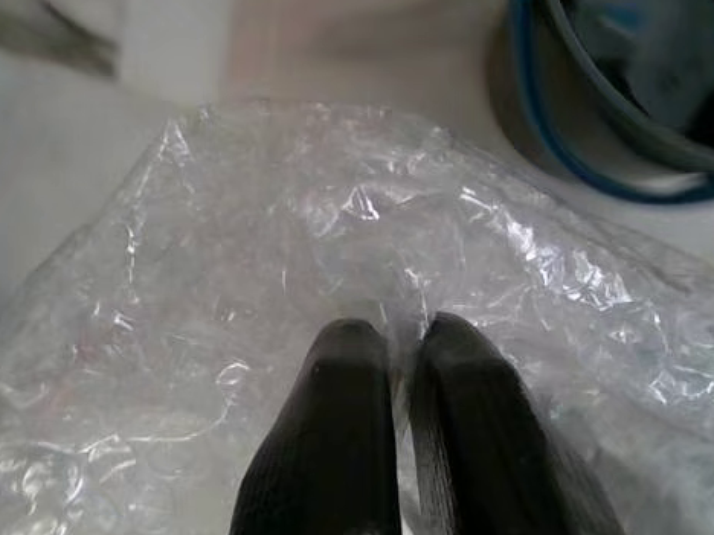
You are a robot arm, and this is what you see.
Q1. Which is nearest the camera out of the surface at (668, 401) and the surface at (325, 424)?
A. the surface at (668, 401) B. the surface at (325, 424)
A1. B

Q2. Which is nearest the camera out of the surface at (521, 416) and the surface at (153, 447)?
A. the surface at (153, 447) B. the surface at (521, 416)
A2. B

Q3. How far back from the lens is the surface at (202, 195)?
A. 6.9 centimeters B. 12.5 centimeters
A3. B

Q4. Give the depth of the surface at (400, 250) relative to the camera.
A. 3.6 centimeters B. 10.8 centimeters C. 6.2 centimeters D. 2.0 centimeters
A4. B

